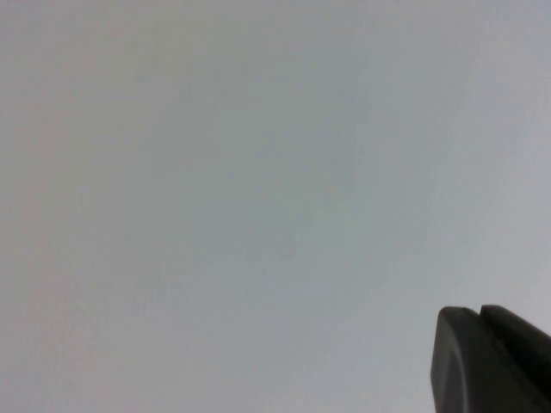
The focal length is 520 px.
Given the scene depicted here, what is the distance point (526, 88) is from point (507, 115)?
0.084 feet

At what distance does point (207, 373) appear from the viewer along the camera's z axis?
0.48 m

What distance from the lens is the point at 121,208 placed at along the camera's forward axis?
1.472 feet

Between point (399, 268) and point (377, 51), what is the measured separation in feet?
0.61

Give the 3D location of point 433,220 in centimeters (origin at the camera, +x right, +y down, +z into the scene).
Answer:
(14.1, 0.6, 45.6)

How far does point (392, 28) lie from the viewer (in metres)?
0.42

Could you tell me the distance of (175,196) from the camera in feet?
1.47

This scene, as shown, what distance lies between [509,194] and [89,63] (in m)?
0.37

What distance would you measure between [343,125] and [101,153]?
0.20 meters

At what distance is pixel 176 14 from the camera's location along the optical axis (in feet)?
1.35

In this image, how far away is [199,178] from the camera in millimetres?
443

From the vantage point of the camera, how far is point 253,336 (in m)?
0.48

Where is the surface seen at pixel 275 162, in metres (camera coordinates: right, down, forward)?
(0.003, -0.044, 0.440)

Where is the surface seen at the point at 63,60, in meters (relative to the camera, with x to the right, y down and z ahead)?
(-0.167, -0.122, 0.420)

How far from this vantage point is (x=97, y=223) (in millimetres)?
452

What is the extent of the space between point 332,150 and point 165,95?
14.5 centimetres

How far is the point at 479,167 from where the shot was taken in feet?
1.46

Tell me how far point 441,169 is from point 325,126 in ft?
0.35
